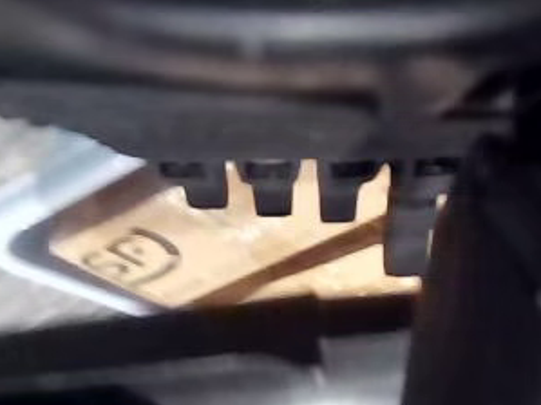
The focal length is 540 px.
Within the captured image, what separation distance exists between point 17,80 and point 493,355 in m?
0.056

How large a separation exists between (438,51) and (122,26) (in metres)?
0.029

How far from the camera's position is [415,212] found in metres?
0.105

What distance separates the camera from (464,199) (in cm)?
6.6

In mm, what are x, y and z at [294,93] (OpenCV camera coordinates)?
(3, -11, 56)

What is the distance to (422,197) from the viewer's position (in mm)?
100

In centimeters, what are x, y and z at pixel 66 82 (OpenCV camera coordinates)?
(-2.0, -1.2, 5.7)

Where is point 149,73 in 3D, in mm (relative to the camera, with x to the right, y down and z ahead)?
(-12, -12, 55)

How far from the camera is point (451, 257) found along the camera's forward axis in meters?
0.067

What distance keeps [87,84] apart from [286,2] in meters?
0.022

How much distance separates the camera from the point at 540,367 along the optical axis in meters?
0.048

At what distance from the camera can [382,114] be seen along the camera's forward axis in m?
0.062

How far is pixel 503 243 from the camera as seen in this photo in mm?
55

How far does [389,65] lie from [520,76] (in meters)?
0.015

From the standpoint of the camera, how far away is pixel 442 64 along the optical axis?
5.2 centimetres

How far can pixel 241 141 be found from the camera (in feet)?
0.257
